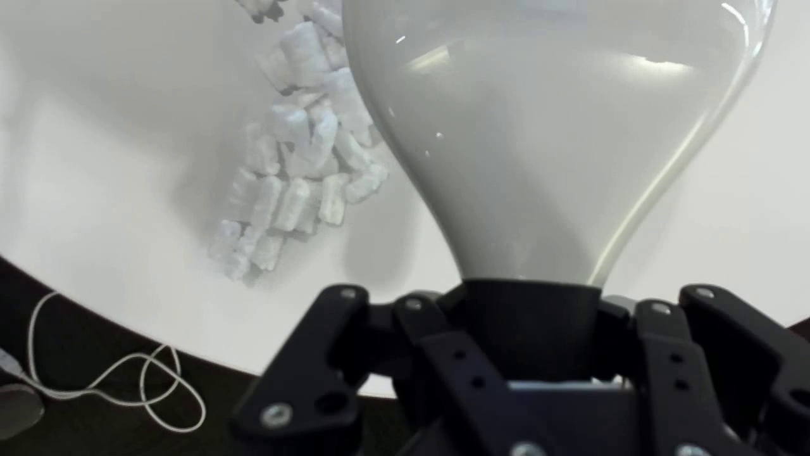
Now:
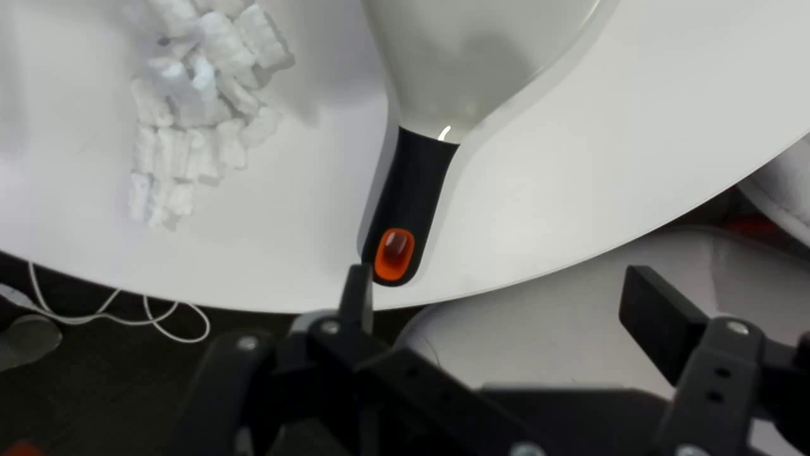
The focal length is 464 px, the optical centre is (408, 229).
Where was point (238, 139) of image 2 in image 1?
[341, 194]
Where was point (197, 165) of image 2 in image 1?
[295, 216]
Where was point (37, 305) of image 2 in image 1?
[25, 373]
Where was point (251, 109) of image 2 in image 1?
[362, 164]
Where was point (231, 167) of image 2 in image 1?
[326, 223]
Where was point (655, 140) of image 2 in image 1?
[769, 239]
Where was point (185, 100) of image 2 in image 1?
[297, 150]
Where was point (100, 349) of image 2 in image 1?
[80, 431]
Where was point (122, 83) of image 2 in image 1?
[235, 127]
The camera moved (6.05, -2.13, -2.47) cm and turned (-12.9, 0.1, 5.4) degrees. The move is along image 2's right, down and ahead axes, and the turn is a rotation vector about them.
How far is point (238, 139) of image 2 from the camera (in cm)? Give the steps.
Same point in image 1: (341, 194)
Lens distortion: small
Without the rotation = (341, 194) rotated by (12.9, -0.1, -5.4) degrees = (329, 92)
Disparity in x = 329 − 238 = 91 px
Pixels from centre = 329 − 408 = -79 px
Depth = (focal length × move right − pixels from centre × move ahead) / disparity = (464 × 6.05 − (-79) × (-2.47)) / 91 = (2807.2 − 195.13) / 91 = 2612.07 / 91 = 28.7 cm
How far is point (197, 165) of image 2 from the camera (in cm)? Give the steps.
Same point in image 1: (295, 216)
Lens distortion: small
Without the rotation = (295, 216) rotated by (12.9, -0.1, -5.4) degrees = (285, 120)
Disparity in x = 285 − 197 = 88 px
Pixels from centre = 285 − 408 = -123 px
Depth = (focal length × move right − pixels from centre × move ahead) / disparity = (464 × 6.05 − (-123) × (-2.47)) / 88 = (2807.2 − 303.81) / 88 = 2503.39 / 88 = 28.4 cm
